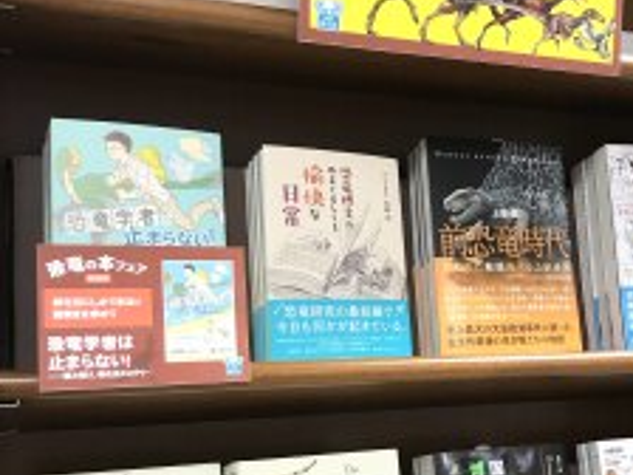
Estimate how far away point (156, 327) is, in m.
0.672
